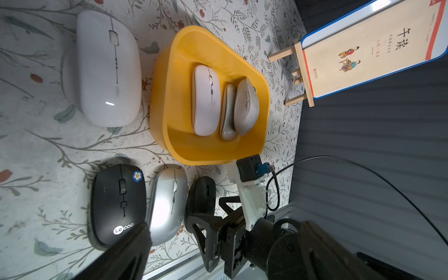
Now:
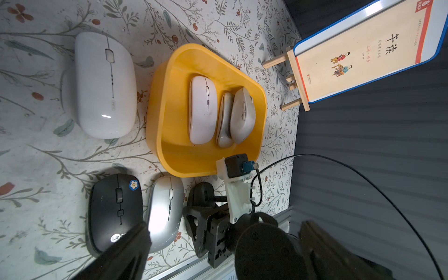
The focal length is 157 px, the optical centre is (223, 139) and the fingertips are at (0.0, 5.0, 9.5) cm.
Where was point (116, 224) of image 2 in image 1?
[119, 216]
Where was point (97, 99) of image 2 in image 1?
[100, 84]
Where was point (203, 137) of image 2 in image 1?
[207, 129]
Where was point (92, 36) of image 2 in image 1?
[95, 16]
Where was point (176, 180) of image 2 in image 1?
[180, 173]
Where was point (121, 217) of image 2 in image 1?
[125, 209]
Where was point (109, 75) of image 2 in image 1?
[113, 59]
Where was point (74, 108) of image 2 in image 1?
[75, 93]
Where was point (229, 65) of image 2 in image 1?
[232, 52]
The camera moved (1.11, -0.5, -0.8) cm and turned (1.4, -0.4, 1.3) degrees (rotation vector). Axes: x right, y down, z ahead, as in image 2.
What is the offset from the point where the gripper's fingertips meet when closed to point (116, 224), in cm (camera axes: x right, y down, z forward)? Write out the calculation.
In image 1: (119, 216)
Lens distortion: small
With the camera's turn undone = (119, 216) rotated by (-1.4, 0.4, -1.3) degrees = (121, 223)
Disparity in x = 121 - 116 = 5 px, too small to triangulate
Depth by eye ≈ 18.2 cm
Right of the camera ≈ -12.5 cm
Down from the camera ≈ 9.2 cm
Offset = (right, down, depth) - fingertips = (-12.5, 9.2, 18.2) - (0.0, 5.0, 9.5) = (-12.5, 4.2, 8.7) cm
Between the fingers? no
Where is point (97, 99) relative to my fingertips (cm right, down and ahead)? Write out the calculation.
In image 1: (100, 84)
Lens distortion: small
With the camera's turn undone = (100, 84) rotated by (-1.4, 0.4, -1.3) degrees = (102, 91)
Disparity in y = 91 - 99 = -8 px, too small to triangulate
Depth by eye ≈ 16.2 cm
Right of the camera ≈ -13.0 cm
Down from the camera ≈ -3.9 cm
Offset = (right, down, depth) - fingertips = (-13.0, -3.9, 16.2) - (0.0, 5.0, 9.5) = (-13.0, -8.9, 6.7) cm
Between the fingers? no
